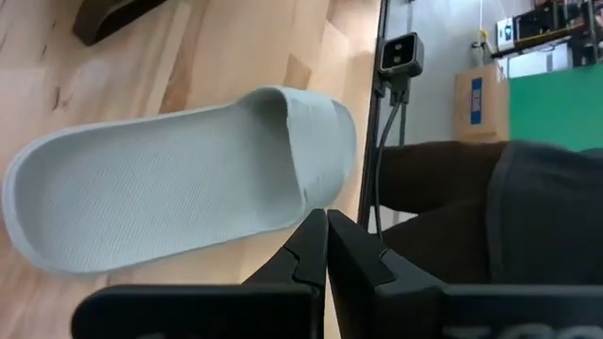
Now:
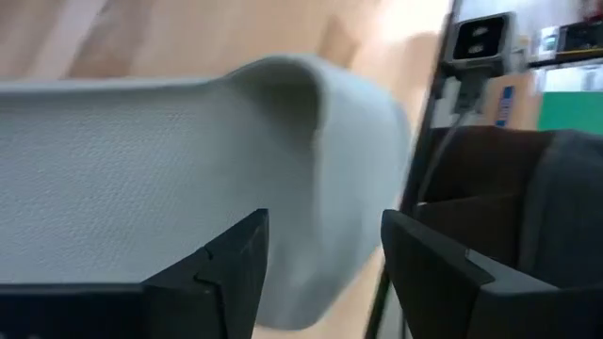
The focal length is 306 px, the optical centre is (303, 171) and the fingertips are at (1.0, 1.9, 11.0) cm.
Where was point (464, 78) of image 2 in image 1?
[392, 81]
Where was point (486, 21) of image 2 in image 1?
[399, 40]
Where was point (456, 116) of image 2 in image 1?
[394, 108]
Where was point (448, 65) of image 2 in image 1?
[381, 73]
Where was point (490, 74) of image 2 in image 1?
[409, 75]
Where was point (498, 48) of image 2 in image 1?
[412, 56]
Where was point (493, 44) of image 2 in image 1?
[408, 54]
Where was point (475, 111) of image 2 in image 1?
[403, 102]
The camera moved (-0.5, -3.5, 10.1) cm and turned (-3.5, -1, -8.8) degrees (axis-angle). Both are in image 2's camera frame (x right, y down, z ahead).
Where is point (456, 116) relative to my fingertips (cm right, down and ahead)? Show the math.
Same point in image 1: (394, 108)
Lens distortion: small
Without the rotation = (394, 108) rotated by (3.5, 1, 8.8) degrees = (411, 103)
Shift in x = 411 − 456 = -45 px
Pixels from centre = 411 − 303 = 108 px
Depth = (focal length × move right − pixels from centre × move ahead) / shift = (306 × (-0.5) − 108 × 10.1) / (-45) = (-153 − 1090.8) / (-45) = -1243.8 / (-45) = 27.6 cm
Right of the camera ≈ 13.9 cm
Down from the camera ≈ -5.1 cm
Offset = (right, down, depth) − fingertips = (13.9, -5.1, 27.6) − (1.0, 1.9, 11.0) = (12.9, -7.0, 16.6) cm
Is that point where the fingertips would close? no
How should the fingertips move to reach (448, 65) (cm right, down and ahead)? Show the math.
Same point in image 1: (381, 73)
Lens distortion: small
Without the rotation = (381, 73) rotated by (3.5, 1, 8.8) degrees = (404, 65)
Shift in x = 404 − 448 = -44 px
Pixels from centre = 404 − 303 = 101 px
Depth = (focal length × move right − pixels from centre × move ahead) / shift = (306 × (-0.5) − 101 × 10.1) / (-44) = (-153 − 1020.1) / (-44) = -1173.1 / (-44) = 26.7 cm
Right of the camera ≈ 12.8 cm
Down from the camera ≈ -9.3 cm
Offset = (right, down, depth) − fingertips = (12.8, -9.3, 26.7) − (1.0, 1.9, 11.0) = (11.8, -11.2, 15.7) cm
Is that point where the fingertips would close? no
